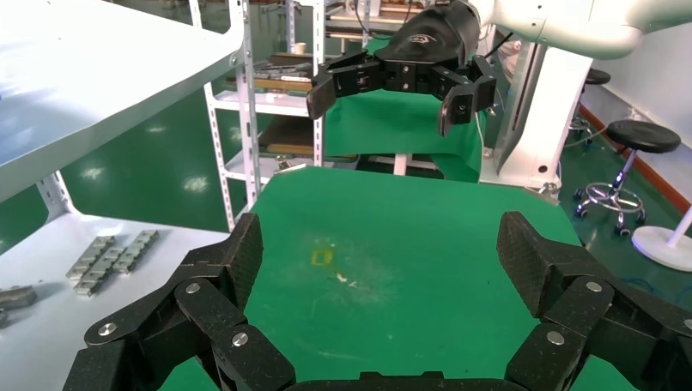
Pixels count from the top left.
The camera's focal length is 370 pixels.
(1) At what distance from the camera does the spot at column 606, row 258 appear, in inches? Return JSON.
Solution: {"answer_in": 69}
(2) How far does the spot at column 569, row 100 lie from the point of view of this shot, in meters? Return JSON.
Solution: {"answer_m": 1.56}
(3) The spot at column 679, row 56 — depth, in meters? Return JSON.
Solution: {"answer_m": 2.17}
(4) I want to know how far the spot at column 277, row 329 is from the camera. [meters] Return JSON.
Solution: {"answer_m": 0.46}
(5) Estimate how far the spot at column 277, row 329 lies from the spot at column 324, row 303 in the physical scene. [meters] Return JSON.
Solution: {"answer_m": 0.07}
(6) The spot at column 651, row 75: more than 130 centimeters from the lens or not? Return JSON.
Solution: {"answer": true}
